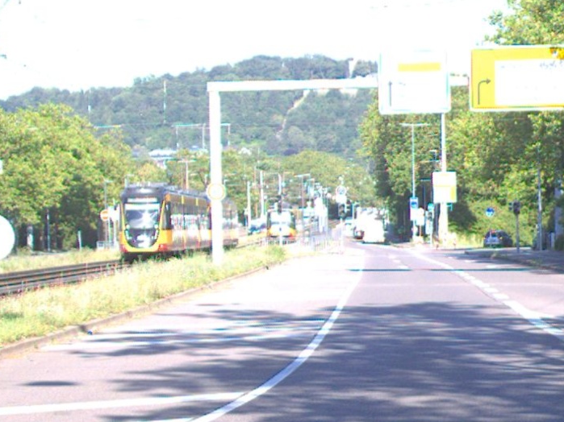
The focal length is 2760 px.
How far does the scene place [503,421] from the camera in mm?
21934

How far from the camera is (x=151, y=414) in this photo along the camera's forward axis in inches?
897

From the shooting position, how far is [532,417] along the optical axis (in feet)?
73.5

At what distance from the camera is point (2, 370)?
28.3 meters

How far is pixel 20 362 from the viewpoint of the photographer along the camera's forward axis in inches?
1229

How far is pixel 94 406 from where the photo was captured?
23.9 m
